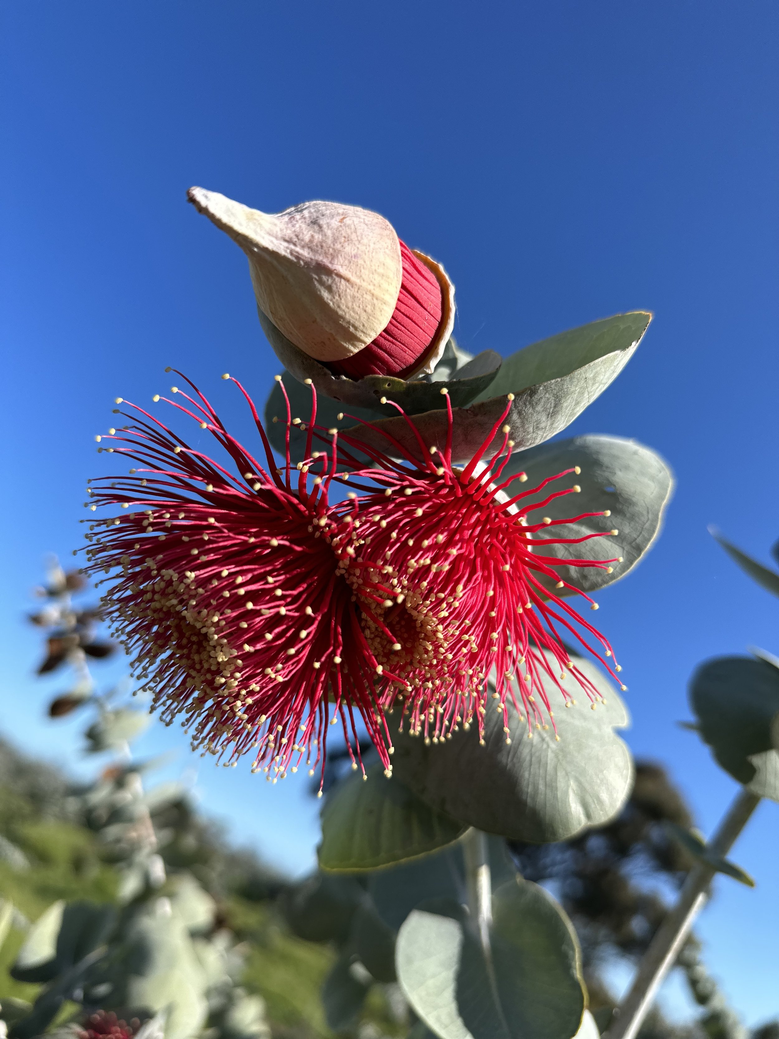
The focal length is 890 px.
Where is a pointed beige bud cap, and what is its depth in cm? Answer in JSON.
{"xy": [316, 269], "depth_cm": 11.6}
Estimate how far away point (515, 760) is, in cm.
13.1
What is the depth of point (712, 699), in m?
0.17
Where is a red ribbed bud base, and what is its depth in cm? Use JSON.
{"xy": [401, 326], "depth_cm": 12.9}
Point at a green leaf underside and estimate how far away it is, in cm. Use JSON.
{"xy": [531, 405], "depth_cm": 11.9}
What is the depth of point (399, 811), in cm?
14.2
